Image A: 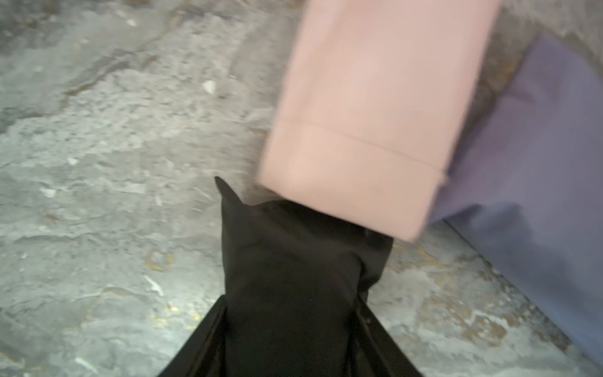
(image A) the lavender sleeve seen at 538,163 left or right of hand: right
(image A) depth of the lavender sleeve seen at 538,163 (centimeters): 7.3
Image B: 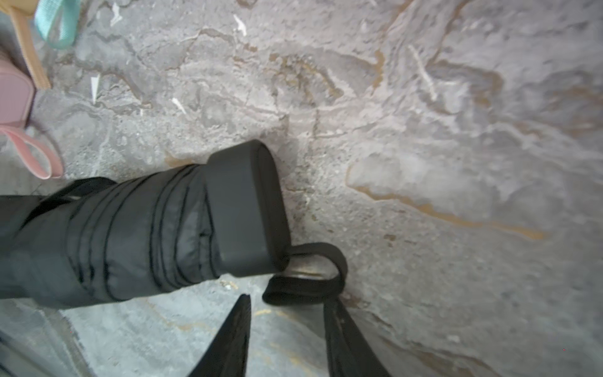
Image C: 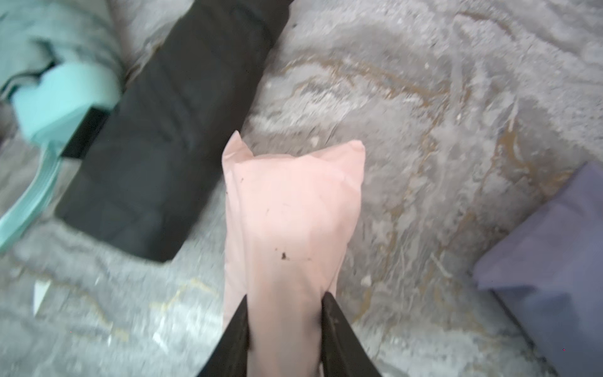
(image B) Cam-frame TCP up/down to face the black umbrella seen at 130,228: up
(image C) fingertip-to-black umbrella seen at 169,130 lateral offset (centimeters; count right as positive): -6.0
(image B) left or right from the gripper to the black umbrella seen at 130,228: left
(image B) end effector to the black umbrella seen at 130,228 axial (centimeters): 1.7
